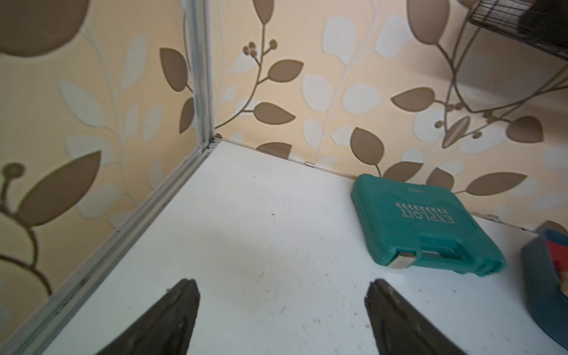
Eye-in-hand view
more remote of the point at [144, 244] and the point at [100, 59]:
point at [144, 244]
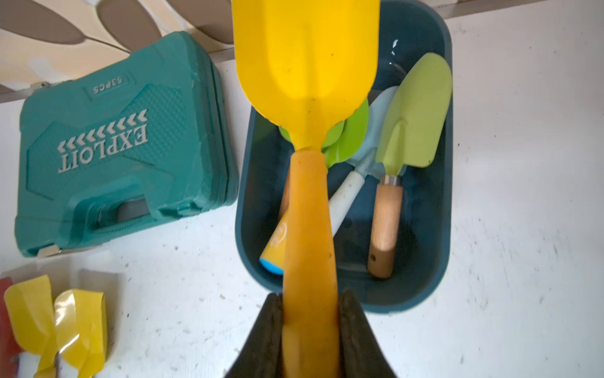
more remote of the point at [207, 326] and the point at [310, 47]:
point at [207, 326]
